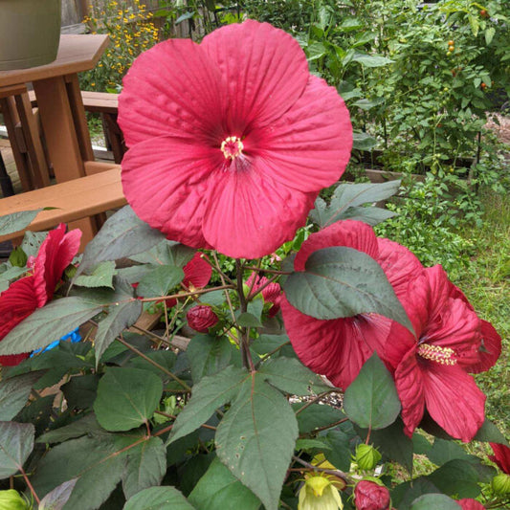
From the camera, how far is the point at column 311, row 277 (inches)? 31.6 inches.
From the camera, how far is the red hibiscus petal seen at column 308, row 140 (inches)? 29.9 inches.
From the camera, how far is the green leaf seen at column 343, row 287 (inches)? 30.6 inches.
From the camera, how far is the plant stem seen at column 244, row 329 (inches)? 37.2 inches.
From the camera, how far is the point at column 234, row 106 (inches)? 30.7 inches.
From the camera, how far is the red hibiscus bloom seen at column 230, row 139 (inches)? 31.3 inches.
